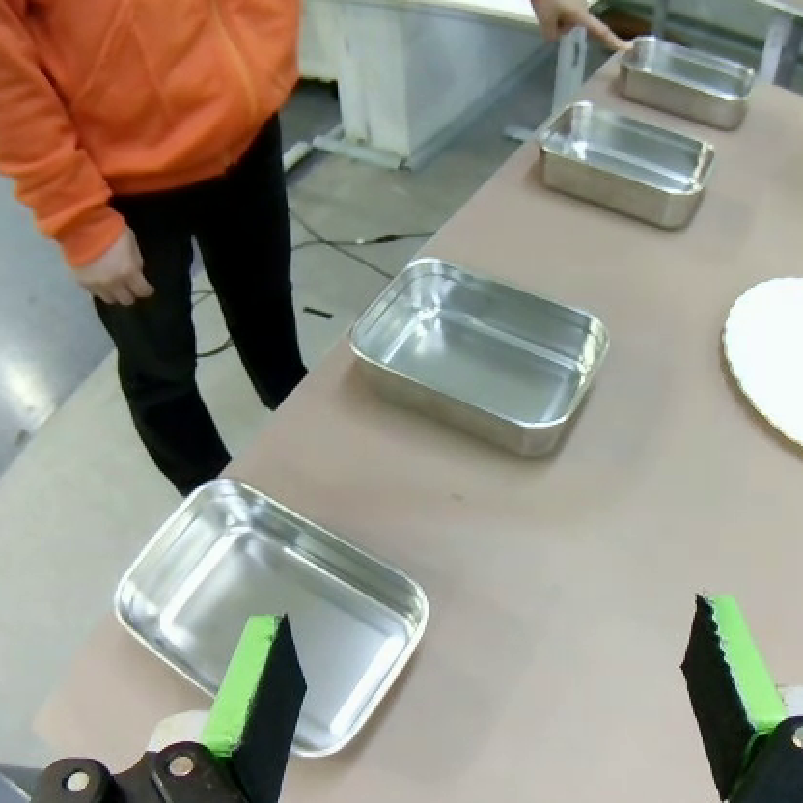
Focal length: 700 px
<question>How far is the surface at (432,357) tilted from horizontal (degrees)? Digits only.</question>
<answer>7</answer>
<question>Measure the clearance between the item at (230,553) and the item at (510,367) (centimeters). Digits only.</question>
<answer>12.7</answer>
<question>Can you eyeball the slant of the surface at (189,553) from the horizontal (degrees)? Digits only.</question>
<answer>69</answer>
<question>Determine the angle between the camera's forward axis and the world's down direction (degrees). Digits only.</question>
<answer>38</answer>
